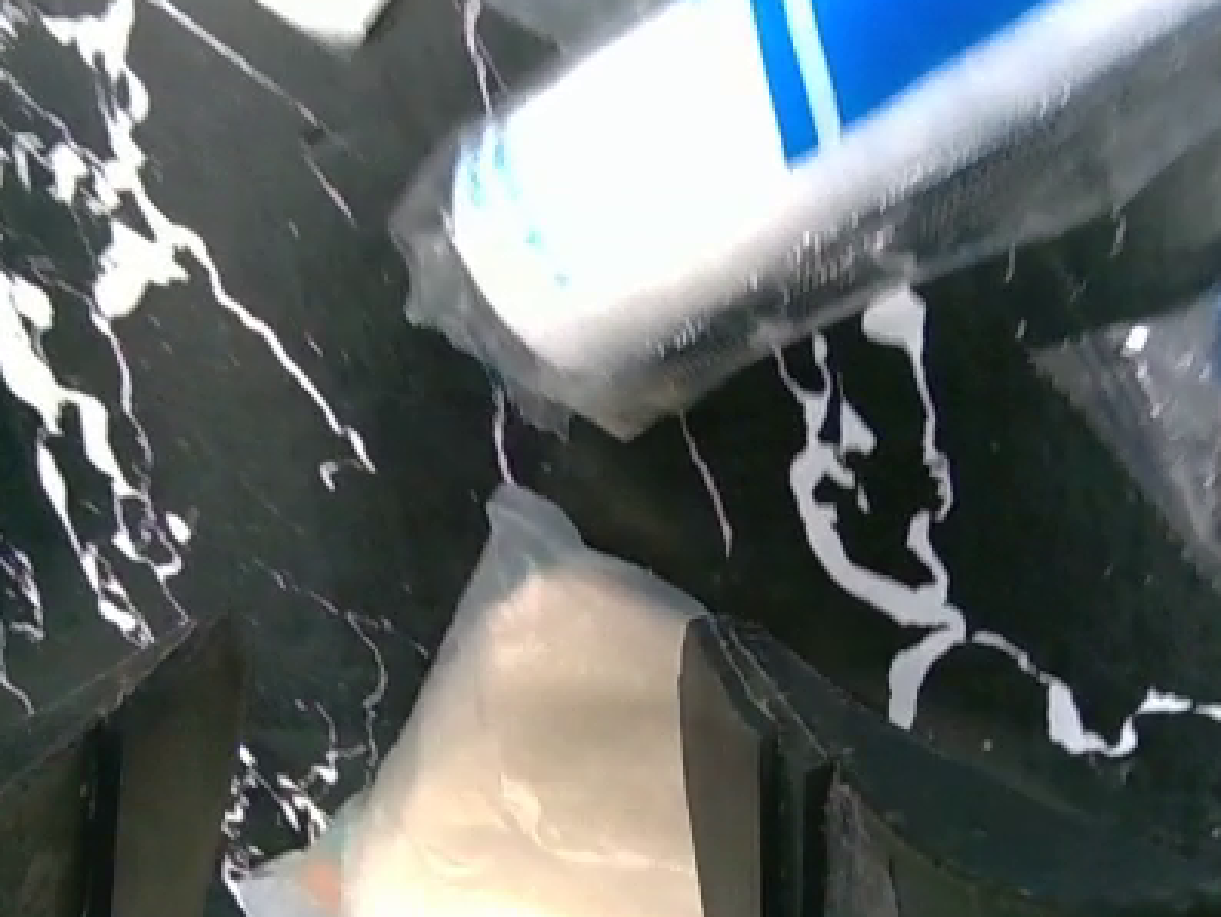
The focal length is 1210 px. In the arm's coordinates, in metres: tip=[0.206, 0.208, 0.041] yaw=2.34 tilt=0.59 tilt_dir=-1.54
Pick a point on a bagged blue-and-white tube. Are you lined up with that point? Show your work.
Bagged blue-and-white tube: pixel (893, 29)
Spot straight below the gripper: (523, 566)
Offset right in the picture ≈ 0.042 m
Offset up in the picture ≈ 0.074 m
Picture right, in the arm's axes = (cos(yaw), sin(yaw)) = (cos(2.34), sin(2.34)) = (-0.696, 0.718)
Picture up, in the arm's axes = (-sin(yaw), cos(yaw)) = (-0.718, -0.696)
Move = offset right · picture right + offset up · picture up = 0.042 · (-0.696, 0.718) + 0.074 · (-0.718, -0.696) = (-0.082, -0.021) m
New position = tip + move = (0.206, 0.208) + (-0.082, -0.021) = (0.124, 0.187) m
Distance to move = √((-0.082)² + (-0.021)²) = 0.085 m
Lined up (within 0.02 m)? 0.085 ≥ 0.02, so no
